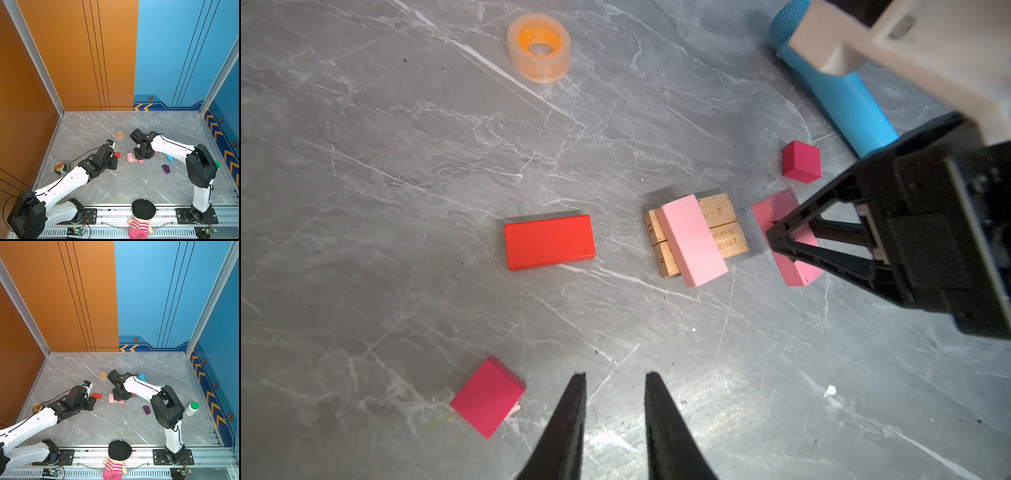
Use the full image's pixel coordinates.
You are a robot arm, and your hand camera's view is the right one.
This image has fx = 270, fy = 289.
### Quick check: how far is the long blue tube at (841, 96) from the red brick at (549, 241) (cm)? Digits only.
32.0

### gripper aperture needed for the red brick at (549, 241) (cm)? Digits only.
3.1

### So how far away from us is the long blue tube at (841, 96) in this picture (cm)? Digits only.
27.5

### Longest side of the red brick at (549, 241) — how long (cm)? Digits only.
6.0

